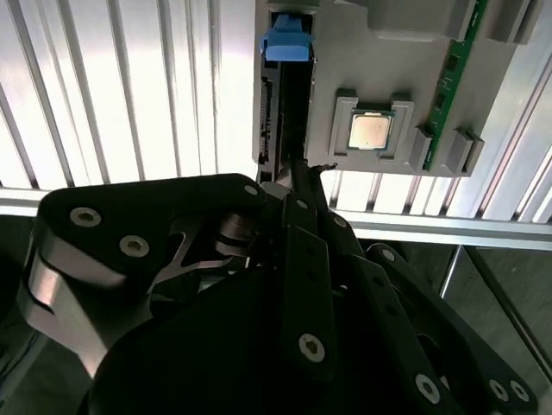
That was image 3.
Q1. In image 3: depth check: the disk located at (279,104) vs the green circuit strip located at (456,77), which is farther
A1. The green circuit strip is the farther one.

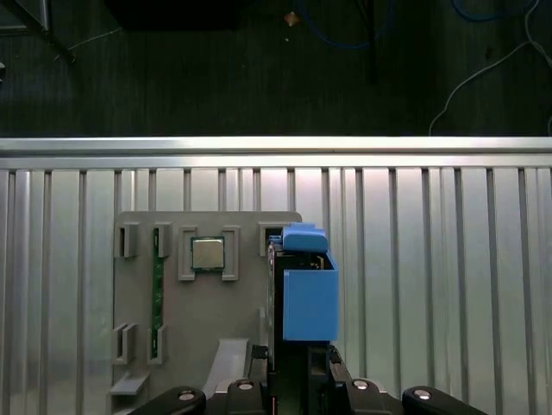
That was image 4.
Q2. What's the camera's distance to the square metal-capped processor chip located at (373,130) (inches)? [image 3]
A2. That's 11.6 inches.

